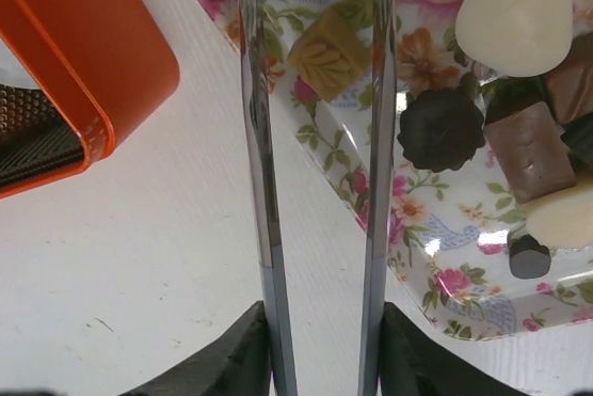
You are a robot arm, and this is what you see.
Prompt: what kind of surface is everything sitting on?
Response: It's a plain white or off-white surface with a few small marks on it.

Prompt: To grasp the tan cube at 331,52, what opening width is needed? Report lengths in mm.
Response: 22

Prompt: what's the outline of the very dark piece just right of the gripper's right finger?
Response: It's roughly round with a scalloped edge.

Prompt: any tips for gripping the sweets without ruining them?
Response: Close the jaws slowly and use light force, since they look soft enough to dent or smear.

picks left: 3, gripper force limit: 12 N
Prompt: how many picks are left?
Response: 3 picks

